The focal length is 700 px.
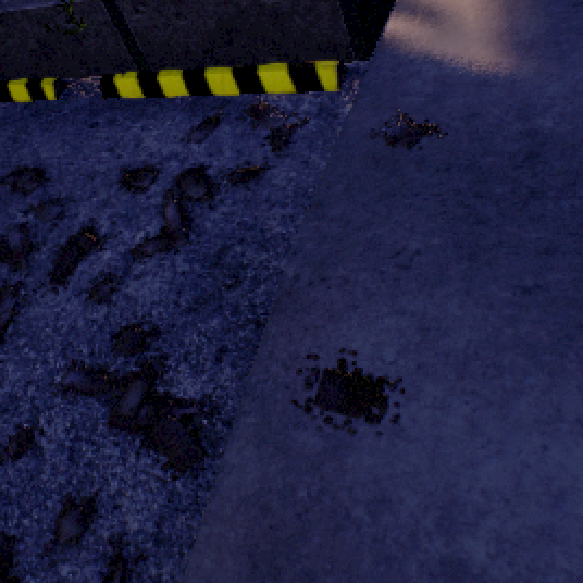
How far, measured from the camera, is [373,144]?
12.7ft

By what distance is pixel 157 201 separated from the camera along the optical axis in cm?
471

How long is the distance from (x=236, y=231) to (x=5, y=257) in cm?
180

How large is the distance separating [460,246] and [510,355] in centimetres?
54

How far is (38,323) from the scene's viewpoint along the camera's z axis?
4330 mm

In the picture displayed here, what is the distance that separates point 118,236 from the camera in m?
4.61

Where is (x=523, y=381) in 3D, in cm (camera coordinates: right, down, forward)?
(85, 31, 295)

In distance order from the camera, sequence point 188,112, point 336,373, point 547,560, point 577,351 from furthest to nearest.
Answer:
point 188,112 → point 336,373 → point 577,351 → point 547,560

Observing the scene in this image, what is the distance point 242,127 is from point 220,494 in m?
2.71

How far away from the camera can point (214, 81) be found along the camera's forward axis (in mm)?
5211

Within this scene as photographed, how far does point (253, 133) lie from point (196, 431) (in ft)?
7.25

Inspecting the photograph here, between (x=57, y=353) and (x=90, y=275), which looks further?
(x=90, y=275)

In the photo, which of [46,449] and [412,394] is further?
[46,449]

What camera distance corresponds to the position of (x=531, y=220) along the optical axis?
3.28 m

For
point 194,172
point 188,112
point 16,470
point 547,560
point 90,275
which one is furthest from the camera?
point 188,112

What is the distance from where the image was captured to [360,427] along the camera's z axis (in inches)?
121

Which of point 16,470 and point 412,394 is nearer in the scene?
point 412,394

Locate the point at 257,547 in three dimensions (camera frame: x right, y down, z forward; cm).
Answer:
(-17, 97, 299)

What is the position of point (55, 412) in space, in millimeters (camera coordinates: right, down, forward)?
(-1326, 653, 3877)

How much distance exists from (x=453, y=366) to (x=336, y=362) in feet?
1.59

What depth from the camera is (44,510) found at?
354cm

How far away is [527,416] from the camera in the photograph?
2893 millimetres

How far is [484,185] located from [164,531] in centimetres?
217
